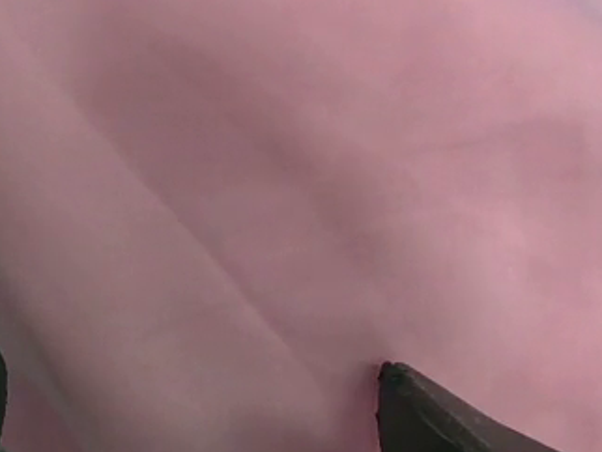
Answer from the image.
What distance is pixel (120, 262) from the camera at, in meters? Maybe 0.143 meters.
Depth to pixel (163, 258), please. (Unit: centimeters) Estimated at 14.5 centimeters.
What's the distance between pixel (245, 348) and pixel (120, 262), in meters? About 0.031 meters apart.
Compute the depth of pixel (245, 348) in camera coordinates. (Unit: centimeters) I'd say 15.0 centimeters.
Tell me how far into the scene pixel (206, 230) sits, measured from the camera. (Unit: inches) Around 5.8 inches.
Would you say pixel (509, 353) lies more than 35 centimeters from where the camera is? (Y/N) N
